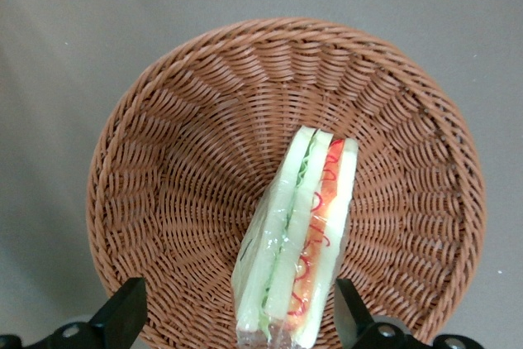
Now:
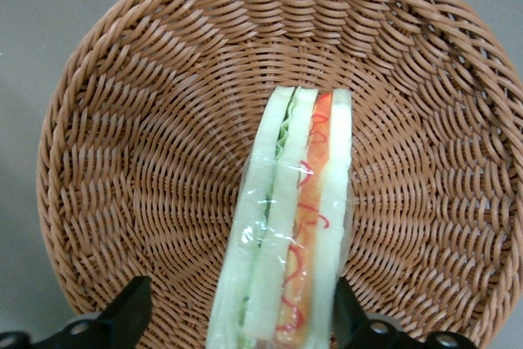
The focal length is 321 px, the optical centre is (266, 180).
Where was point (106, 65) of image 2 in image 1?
[172, 83]
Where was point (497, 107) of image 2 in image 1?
[460, 178]
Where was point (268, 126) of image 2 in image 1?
[293, 159]
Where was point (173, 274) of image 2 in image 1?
[181, 258]
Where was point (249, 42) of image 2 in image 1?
[284, 83]
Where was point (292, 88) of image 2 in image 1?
[313, 130]
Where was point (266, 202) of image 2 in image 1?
[287, 220]
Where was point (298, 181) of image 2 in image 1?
[311, 207]
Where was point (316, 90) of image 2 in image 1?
[331, 135]
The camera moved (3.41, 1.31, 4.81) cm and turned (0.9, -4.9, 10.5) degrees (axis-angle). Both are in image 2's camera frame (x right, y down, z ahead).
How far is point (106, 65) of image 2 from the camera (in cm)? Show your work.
In image 1: (172, 83)
Lens distortion: small
With the camera's turn undone = (172, 83) rotated by (-0.9, 4.9, -10.5) degrees = (186, 106)
Disparity in x = 186 - 106 = 80 px
Pixels from centre = 186 - 266 = -80 px
Depth = (focal length * move right - pixels from centre * move ahead) / disparity = (321 * 3.41 - (-80) * 4.81) / 80 = (1094.61 - (-384.8)) / 80 = 1479.41 / 80 = 18.5 cm
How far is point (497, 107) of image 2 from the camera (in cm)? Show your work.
In image 1: (460, 178)
Lens distortion: small
With the camera's turn undone = (460, 178) rotated by (-0.9, 4.9, -10.5) degrees = (496, 143)
Disparity in y = 143 - 107 = 36 px
Pixels from centre = 143 - 180 = -37 px
Depth = (focal length * move down - pixels from centre * move ahead) / disparity = (321 * 1.31 - (-37) * 4.81) / 36 = (420.51 - (-177.97)) / 36 = 598.48 / 36 = 16.6 cm
